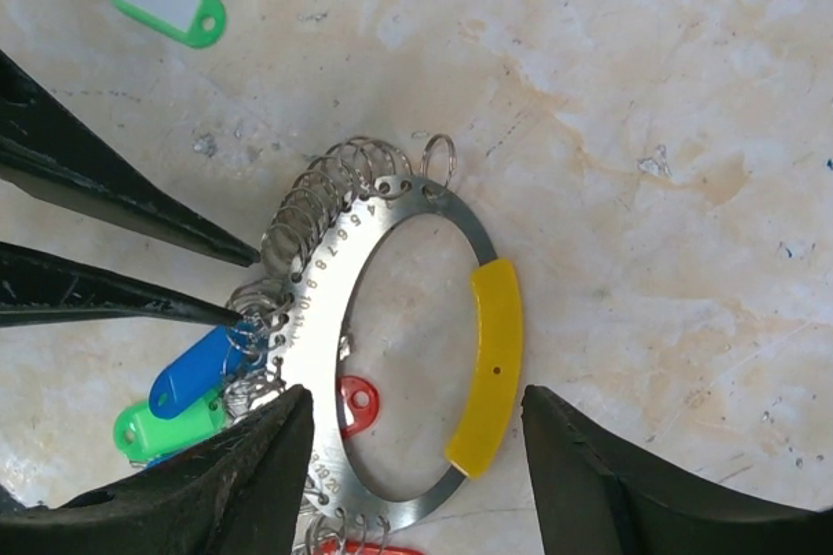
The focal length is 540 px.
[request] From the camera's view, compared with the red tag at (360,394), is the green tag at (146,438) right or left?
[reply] left
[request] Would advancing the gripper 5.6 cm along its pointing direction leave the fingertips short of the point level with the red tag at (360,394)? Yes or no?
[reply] no
